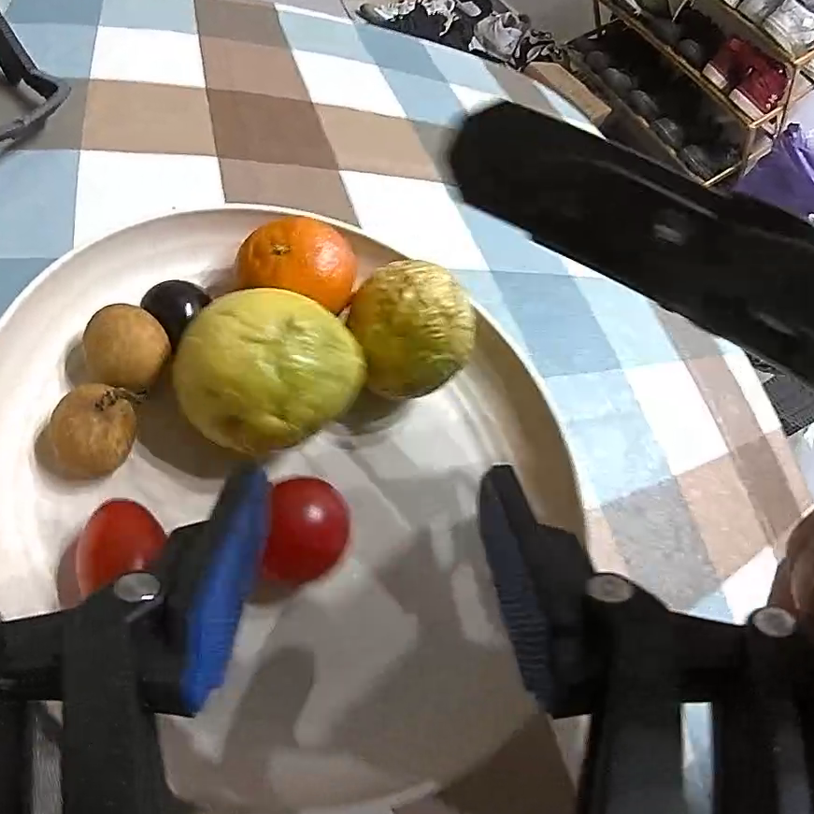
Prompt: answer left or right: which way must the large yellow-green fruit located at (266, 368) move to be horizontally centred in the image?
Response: right

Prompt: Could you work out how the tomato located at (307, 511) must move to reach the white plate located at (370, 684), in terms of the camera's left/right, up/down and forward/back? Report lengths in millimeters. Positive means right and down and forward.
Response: (+16, +58, +4)

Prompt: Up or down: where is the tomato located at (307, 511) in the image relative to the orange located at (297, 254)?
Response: down

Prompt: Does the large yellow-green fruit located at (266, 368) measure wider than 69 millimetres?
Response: No

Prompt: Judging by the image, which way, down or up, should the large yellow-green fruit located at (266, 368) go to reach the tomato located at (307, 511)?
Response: down

